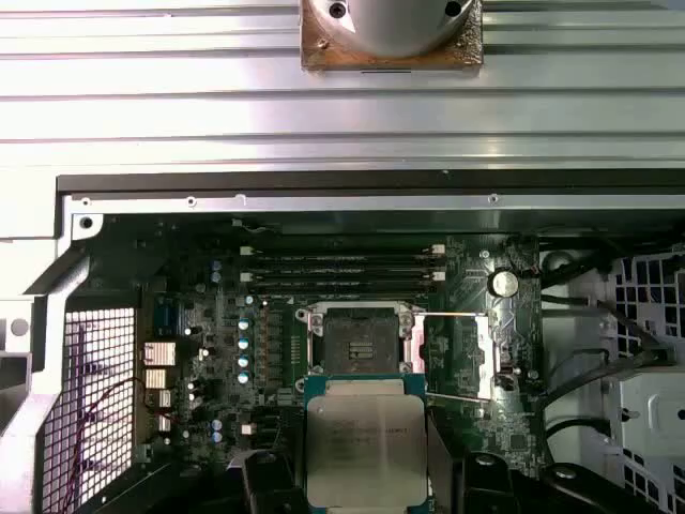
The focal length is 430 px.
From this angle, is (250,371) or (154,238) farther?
(250,371)

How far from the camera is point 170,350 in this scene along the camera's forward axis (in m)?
0.31

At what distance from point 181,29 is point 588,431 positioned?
1.588 ft

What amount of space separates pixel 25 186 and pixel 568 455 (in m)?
0.41

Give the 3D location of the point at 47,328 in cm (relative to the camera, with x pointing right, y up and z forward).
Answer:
(-14.5, -3.3, 20.8)

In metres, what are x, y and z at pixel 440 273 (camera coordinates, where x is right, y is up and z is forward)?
(0.075, -0.009, 0.321)

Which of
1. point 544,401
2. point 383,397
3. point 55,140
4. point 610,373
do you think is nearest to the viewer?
point 383,397

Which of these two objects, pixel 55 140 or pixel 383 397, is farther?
pixel 55 140

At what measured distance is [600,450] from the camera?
0.34m

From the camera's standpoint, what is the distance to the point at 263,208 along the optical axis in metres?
0.19

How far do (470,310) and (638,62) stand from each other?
0.26m

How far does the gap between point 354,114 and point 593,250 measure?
23.1cm

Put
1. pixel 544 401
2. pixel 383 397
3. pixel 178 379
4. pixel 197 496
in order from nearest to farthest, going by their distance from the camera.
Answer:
pixel 197 496 → pixel 383 397 → pixel 544 401 → pixel 178 379

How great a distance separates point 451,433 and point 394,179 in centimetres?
10.9

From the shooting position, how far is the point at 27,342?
202 mm

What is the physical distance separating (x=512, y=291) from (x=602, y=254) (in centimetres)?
8.5

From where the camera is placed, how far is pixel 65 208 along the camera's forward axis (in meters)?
0.20

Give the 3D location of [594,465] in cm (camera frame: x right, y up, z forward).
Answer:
(20.5, -16.5, 33.9)

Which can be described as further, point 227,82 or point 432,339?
point 227,82

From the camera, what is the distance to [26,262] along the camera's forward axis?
0.649ft

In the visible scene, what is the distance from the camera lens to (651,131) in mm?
359

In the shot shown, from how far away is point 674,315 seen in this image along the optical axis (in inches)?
10.95

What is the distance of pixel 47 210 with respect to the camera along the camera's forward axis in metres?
0.20
